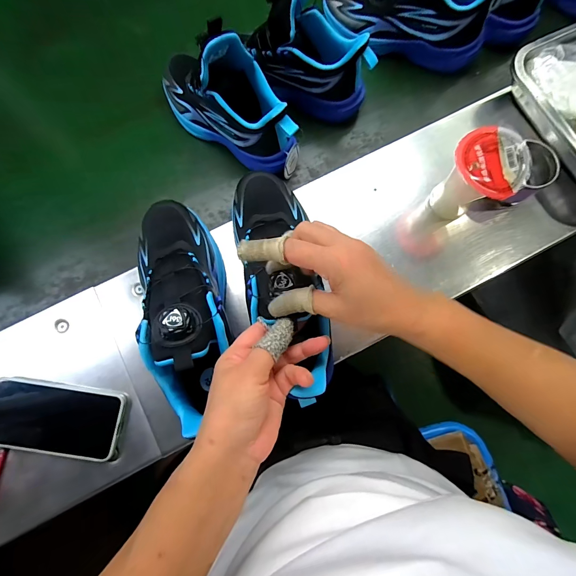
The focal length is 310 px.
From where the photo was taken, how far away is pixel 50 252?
0.444 meters

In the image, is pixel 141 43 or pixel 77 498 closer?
pixel 77 498

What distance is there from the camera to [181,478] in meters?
0.208

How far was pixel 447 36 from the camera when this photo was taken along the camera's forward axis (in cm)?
45.3

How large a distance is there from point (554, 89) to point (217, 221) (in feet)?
1.617

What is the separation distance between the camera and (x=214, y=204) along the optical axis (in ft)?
1.542

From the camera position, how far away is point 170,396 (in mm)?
297

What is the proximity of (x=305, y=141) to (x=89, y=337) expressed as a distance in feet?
1.377

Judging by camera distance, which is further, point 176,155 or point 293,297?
point 176,155

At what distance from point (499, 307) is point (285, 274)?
3.101 ft

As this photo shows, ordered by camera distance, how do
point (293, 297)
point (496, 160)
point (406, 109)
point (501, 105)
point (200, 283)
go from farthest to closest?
point (406, 109)
point (501, 105)
point (496, 160)
point (200, 283)
point (293, 297)

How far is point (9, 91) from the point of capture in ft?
2.921

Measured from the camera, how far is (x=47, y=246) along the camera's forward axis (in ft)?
1.458

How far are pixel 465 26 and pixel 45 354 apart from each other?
28.40 inches

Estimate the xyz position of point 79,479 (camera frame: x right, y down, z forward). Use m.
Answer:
(-0.243, 0.224, 0.367)

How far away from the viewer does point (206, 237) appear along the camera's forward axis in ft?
1.274

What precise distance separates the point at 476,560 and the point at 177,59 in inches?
24.34

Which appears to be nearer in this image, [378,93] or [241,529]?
[241,529]

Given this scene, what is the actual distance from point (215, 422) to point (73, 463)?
0.274m

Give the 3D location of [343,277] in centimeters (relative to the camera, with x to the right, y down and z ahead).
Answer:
(4.2, -0.8, 23.8)

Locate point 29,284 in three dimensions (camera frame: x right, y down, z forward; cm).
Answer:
(-36.2, -0.5, 44.0)

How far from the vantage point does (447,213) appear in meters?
0.419

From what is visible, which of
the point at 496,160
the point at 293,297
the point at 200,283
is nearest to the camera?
the point at 293,297
